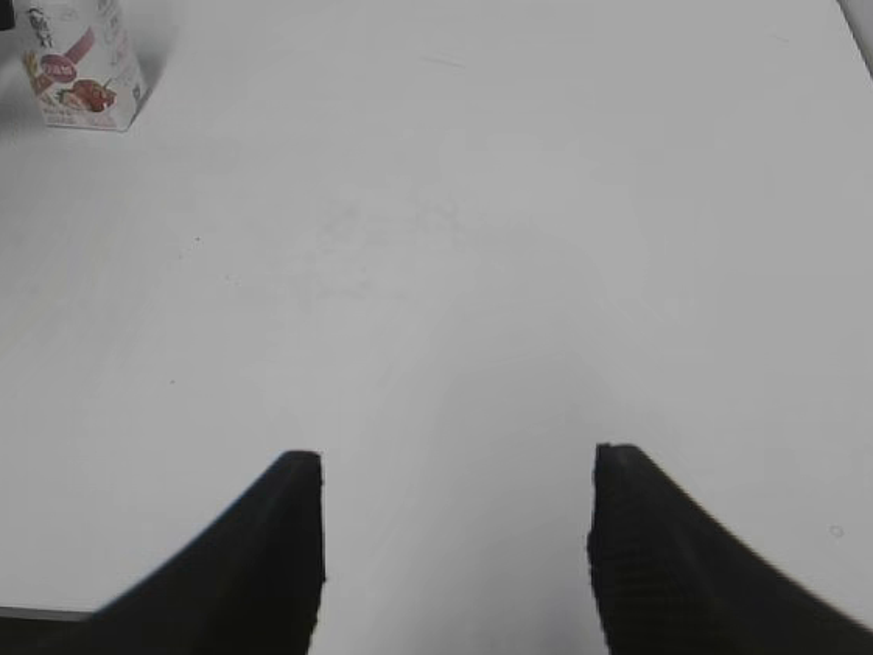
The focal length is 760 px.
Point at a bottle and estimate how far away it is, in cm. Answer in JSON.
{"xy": [81, 70], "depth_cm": 44.8}
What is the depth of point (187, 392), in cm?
38.4
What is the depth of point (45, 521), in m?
0.341
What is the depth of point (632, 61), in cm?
56.8
